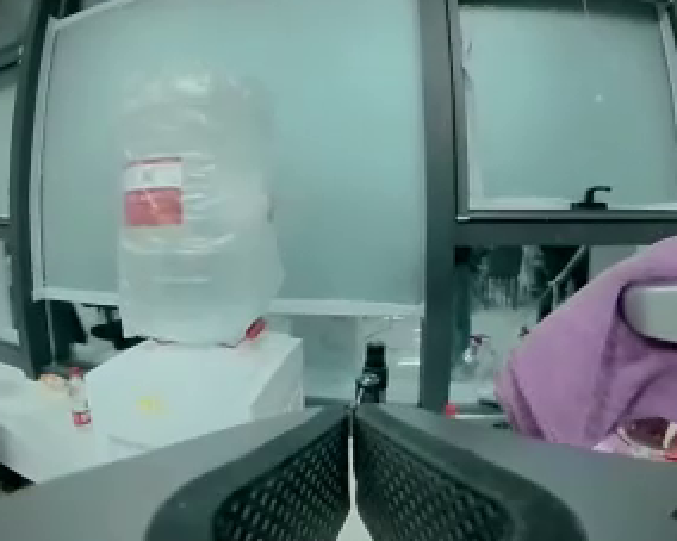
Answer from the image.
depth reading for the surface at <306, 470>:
9 centimetres
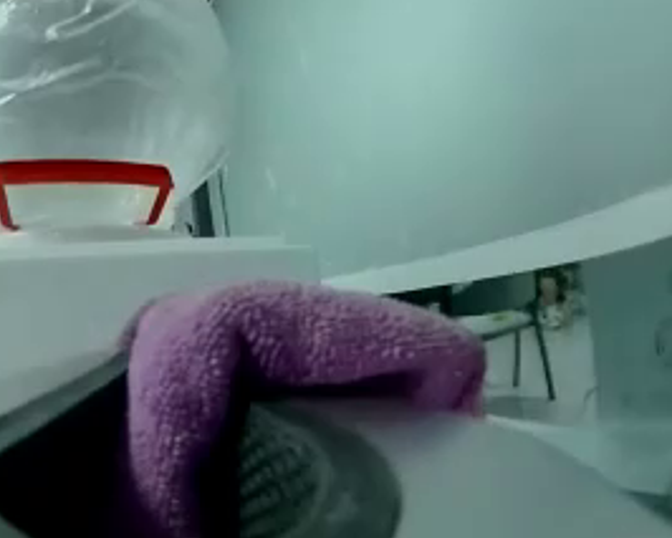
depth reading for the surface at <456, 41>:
53 centimetres
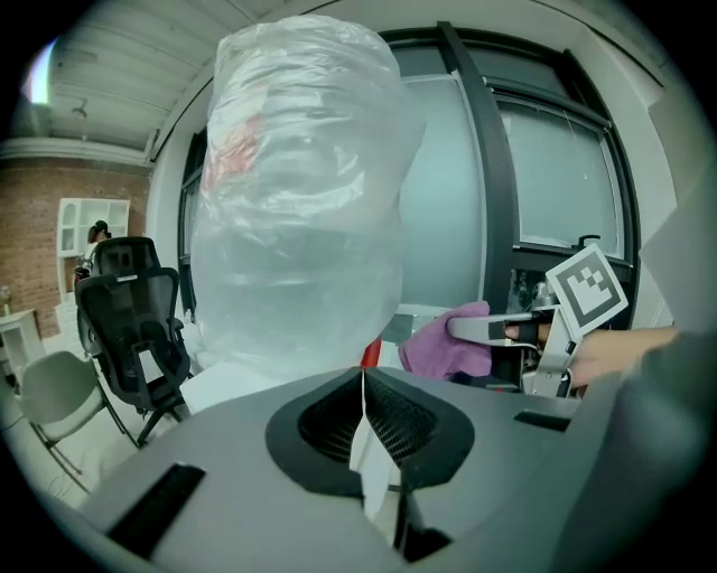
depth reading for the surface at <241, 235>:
10 centimetres
